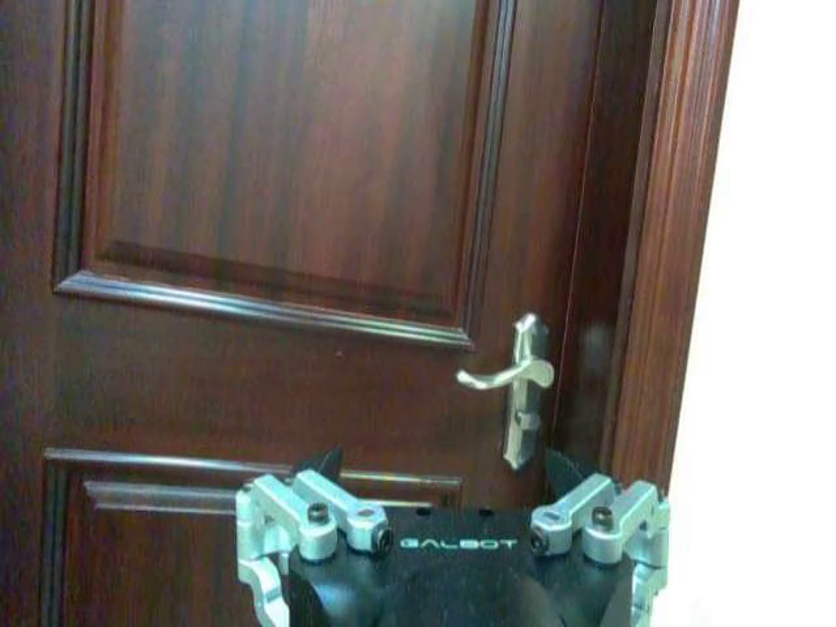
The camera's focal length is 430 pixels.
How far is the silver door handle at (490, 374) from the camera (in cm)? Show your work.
True size ≈ 12.3 cm
Opposite edges: (456, 376), (554, 372)
Size in the image = sqrt((554 - 456)^2 + (376 - 372)^2) = 98 px
Depth = focal length * true size / size in the image = 430 * 12.3 / 98 = 54.0 cm
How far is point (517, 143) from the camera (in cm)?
54.4
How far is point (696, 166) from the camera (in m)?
0.459
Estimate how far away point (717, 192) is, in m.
0.493
